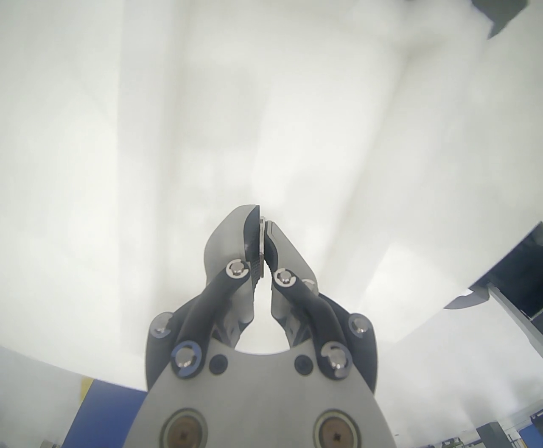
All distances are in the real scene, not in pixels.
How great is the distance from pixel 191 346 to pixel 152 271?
169 mm

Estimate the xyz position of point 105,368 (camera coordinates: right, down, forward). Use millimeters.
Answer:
(-252, 230, 304)

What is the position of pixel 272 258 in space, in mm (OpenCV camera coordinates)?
(5, 19, 111)

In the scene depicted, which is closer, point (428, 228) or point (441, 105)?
point (441, 105)

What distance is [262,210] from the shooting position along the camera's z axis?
0.168 metres

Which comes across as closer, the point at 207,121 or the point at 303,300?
the point at 303,300

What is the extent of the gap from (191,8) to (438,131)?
0.186 meters

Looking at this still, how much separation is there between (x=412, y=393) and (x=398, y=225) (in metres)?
3.142

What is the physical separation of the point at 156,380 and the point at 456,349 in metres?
2.775

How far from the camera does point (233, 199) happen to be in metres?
0.163

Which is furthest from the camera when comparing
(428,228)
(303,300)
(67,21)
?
(428,228)

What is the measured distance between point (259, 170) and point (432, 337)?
2.394 m

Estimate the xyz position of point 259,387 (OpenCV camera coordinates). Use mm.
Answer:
(-1, 45, 54)

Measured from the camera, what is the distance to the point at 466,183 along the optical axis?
0.167m

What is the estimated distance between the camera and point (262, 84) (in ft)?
0.422

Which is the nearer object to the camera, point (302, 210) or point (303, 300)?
point (303, 300)

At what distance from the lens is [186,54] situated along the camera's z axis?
11.9 centimetres

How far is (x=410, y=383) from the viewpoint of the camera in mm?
2041

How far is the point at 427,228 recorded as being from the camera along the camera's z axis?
0.189m

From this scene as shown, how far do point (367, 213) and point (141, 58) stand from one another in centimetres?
20.2

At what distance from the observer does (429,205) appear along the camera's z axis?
17.6 cm

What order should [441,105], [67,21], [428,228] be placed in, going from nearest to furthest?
[67,21]
[441,105]
[428,228]

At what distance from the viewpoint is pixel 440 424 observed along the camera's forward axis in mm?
2488
